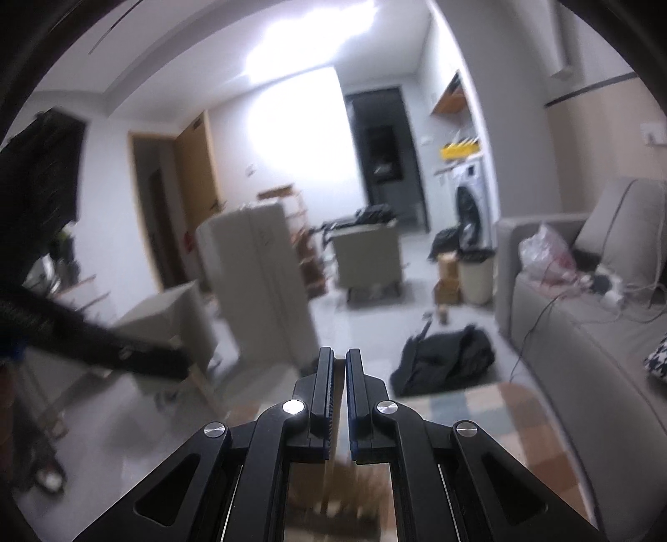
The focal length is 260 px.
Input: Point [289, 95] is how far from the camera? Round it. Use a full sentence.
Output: The depth of point [289, 95] is 223 cm.
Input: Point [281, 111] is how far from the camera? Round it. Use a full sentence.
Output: The depth of point [281, 111] is 231 cm.
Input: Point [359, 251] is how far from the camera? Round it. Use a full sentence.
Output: The depth of point [359, 251] is 160 cm.
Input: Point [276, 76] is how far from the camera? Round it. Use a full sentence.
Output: The depth of point [276, 76] is 207 cm.
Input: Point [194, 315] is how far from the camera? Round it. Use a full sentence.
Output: The depth of point [194, 315] is 107 cm.
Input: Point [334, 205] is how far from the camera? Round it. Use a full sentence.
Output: The depth of point [334, 205] is 263 cm.
